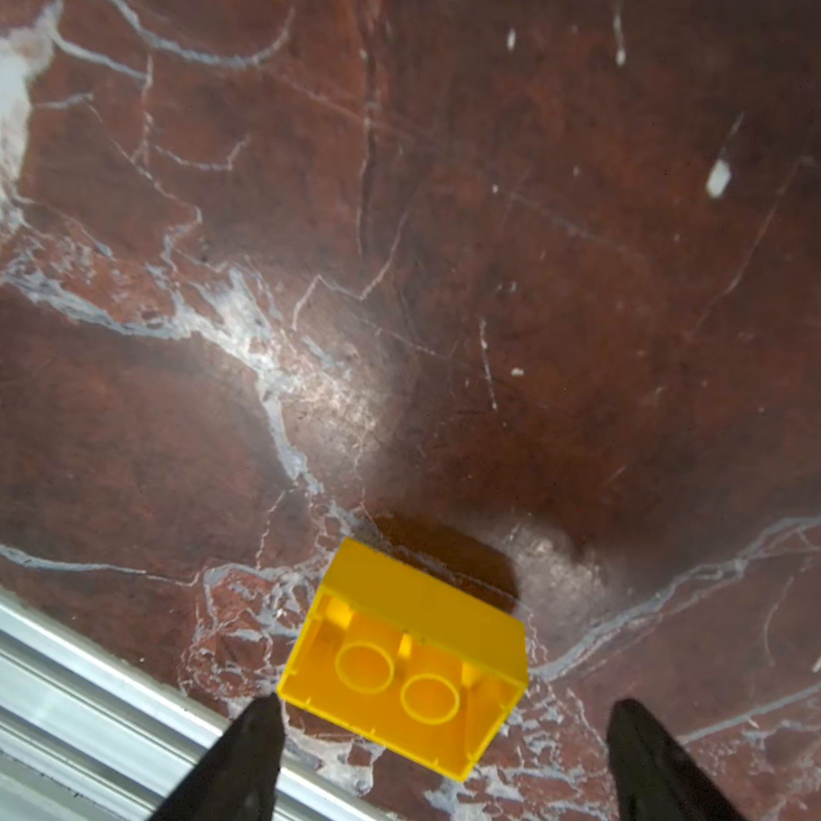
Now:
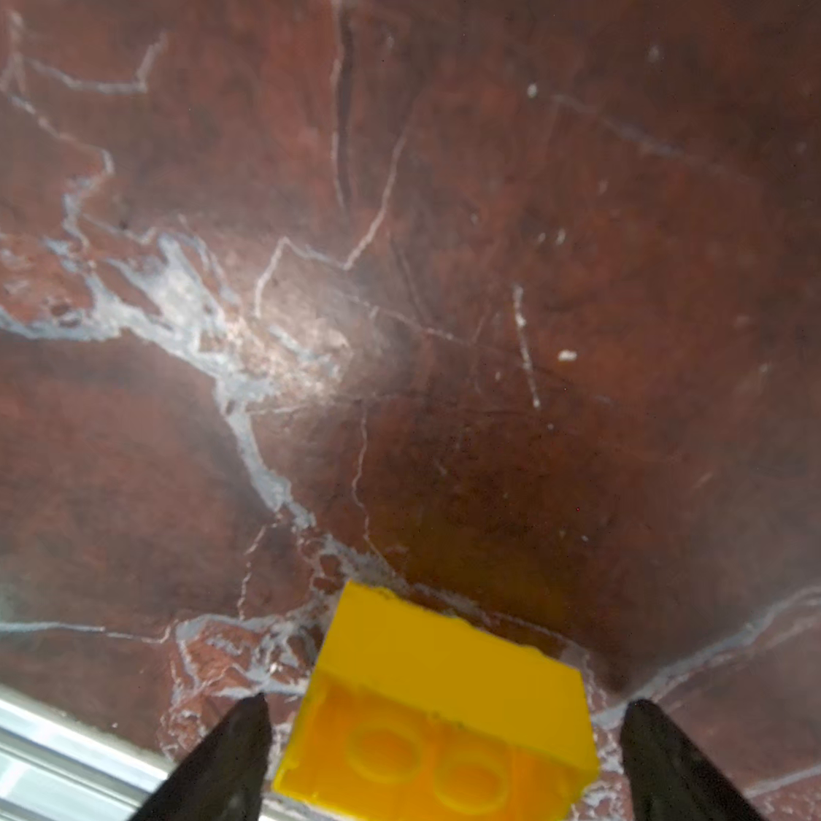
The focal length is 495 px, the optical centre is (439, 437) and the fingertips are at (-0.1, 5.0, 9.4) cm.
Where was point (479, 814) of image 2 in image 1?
[436, 724]
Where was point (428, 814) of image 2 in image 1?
[396, 723]
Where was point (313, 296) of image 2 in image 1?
[335, 317]
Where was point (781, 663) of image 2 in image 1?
[684, 629]
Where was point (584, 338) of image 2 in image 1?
[530, 360]
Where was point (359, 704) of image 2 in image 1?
[347, 622]
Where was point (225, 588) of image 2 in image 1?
[247, 541]
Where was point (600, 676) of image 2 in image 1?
[541, 634]
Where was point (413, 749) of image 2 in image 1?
[387, 665]
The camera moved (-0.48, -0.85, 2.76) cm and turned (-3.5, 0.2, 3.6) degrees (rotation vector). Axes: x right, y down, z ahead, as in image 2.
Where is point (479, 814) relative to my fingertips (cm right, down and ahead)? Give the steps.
In image 1: (436, 724)
Lens distortion: small
Without the rotation = (436, 724) rotated by (3.5, -0.2, -3.6) degrees = (451, 685)
Shift in y = 685 − 814 = -129 px
Pixels from centre = 685 − 437 = 248 px
Depth = (focal length × move down − pixels from centre × move ahead) / shift = (495 × (-0.85) − 248 × 2.76) / (-129) = (-420.75 − 684.48) / (-129) = -1105.23 / (-129) = 8.6 cm
Right of the camera ≈ 0.7 cm
Down from the camera ≈ 6.2 cm
From the fingertips = (right, down, depth) − fingertips = (0.7, 6.2, 8.6) − (-0.1, 5.0, 9.4) = (0.8, 1.2, -0.8) cm
If I closed now, would that point be between the fingertips? yes
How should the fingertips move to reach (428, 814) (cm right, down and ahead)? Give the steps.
In image 1: (396, 723)
Lens distortion: small
Without the rotation = (396, 723) rotated by (3.5, -0.2, -3.6) degrees = (412, 686)
Shift in y = 686 − 814 = -128 px
Pixels from centre = 686 − 437 = 249 px
Depth = (focal length × move down − pixels from centre × move ahead) / shift = (495 × (-0.85) − 249 × 2.76) / (-128) = (-420.75 − 687.24) / (-128) = -1107.99 / (-128) = 8.7 cm
Right of the camera ≈ -0.2 cm
Down from the camera ≈ 6.2 cm
From the fingertips = (right, down, depth) − fingertips = (-0.2, 6.2, 8.7) − (-0.1, 5.0, 9.4) = (-0.1, 1.2, -0.7) cm
If I closed now, would that point be between the fingertips? yes
